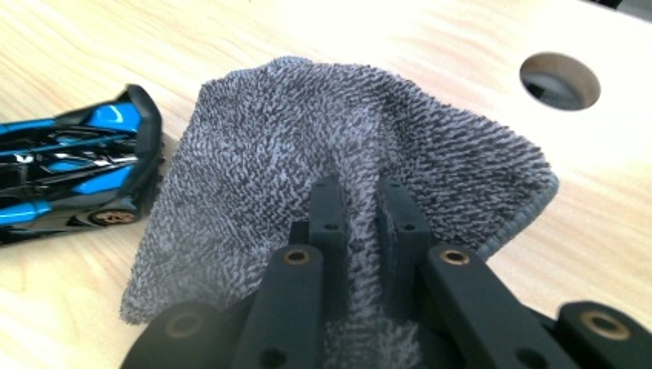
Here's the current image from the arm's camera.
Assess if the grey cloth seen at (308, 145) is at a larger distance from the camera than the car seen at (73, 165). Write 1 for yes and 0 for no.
0
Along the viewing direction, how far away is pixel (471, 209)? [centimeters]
approximately 10.7 centimeters
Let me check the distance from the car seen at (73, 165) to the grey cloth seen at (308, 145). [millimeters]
approximately 124 millimeters
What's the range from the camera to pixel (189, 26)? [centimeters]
approximately 24.4 centimeters
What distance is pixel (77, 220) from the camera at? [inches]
approximately 6.6 inches
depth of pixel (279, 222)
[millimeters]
approximately 108 millimeters
